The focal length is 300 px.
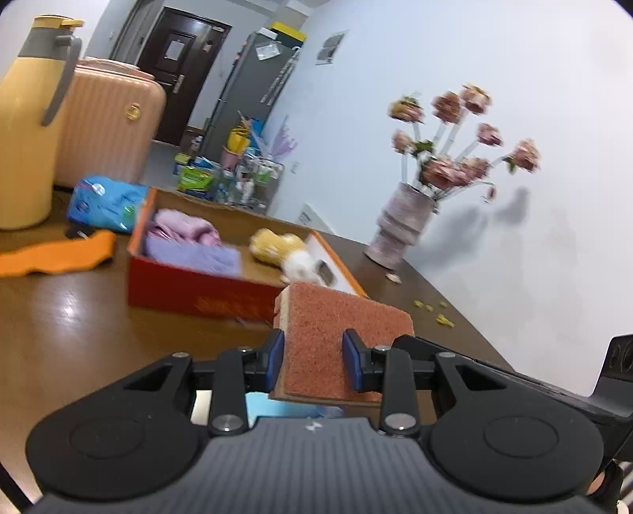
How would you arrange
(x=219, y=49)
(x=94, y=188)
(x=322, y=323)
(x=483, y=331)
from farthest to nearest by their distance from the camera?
(x=219, y=49), (x=483, y=331), (x=94, y=188), (x=322, y=323)

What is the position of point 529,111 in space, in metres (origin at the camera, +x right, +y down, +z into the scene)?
(0.675, -0.481, 0.655)

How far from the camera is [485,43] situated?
786 mm

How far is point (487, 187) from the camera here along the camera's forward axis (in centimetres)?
78.9

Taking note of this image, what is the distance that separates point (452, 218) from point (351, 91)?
1147mm

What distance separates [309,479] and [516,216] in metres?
0.89

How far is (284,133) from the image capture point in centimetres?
232.8

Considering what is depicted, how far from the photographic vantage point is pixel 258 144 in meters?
2.27

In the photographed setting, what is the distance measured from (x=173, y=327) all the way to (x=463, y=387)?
312mm

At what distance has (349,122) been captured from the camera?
1.53 m

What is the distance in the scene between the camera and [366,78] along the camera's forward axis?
1.46 m

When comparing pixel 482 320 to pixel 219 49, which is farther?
pixel 219 49

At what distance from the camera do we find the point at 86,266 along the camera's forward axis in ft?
0.97

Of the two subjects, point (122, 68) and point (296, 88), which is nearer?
point (122, 68)

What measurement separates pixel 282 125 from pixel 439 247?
199.9 cm

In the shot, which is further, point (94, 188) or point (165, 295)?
point (94, 188)

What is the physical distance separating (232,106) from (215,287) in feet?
9.51

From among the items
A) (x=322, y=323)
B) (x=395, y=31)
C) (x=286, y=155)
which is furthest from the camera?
(x=286, y=155)

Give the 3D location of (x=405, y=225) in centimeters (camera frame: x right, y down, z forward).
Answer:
(24.3, -10.4, 77.1)

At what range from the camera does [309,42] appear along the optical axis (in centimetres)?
236.8

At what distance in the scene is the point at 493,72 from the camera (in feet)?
2.52

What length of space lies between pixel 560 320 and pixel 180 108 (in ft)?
16.02

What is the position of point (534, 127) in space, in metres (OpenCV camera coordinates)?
(0.668, -0.415, 0.644)
